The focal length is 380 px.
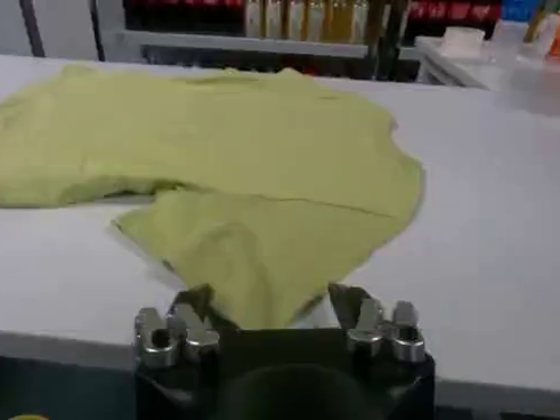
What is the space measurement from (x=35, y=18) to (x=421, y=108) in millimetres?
2055

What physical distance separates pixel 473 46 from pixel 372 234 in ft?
3.206

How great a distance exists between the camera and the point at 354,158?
41.6 cm

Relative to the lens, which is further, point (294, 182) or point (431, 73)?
point (431, 73)

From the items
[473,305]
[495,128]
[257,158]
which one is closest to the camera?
[473,305]

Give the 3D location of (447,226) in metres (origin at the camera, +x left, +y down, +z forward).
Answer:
(-0.140, 0.014, 0.322)

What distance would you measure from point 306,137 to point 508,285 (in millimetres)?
268

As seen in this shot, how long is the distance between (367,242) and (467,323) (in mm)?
88

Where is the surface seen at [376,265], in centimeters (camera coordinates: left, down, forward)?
(-6.9, 4.0, 27.4)

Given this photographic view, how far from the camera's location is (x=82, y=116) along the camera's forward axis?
0.462 m

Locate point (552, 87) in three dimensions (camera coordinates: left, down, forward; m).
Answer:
(-0.527, -0.237, 0.753)

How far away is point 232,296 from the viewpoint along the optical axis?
236 mm

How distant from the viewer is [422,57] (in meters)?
1.200

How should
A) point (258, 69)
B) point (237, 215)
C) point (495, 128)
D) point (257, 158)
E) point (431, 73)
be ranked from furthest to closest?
1. point (258, 69)
2. point (431, 73)
3. point (495, 128)
4. point (257, 158)
5. point (237, 215)

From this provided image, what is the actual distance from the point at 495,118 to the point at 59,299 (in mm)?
603

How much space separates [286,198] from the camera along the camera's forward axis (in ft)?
1.114

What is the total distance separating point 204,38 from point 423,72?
2.403 ft

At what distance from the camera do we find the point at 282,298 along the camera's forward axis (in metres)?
0.240

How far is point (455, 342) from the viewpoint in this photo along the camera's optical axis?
22.1 cm

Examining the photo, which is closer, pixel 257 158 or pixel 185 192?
pixel 185 192

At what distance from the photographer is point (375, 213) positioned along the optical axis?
326mm

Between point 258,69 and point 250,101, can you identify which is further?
point 258,69

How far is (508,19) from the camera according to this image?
0.846 metres
